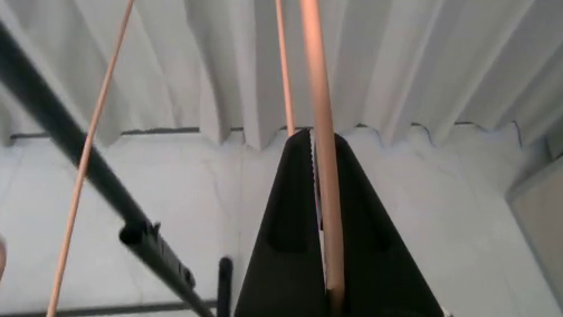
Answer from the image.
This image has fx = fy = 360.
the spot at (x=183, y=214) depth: 1.19 metres.
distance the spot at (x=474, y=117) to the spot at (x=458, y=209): 0.37 metres.
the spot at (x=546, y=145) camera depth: 1.36 metres.
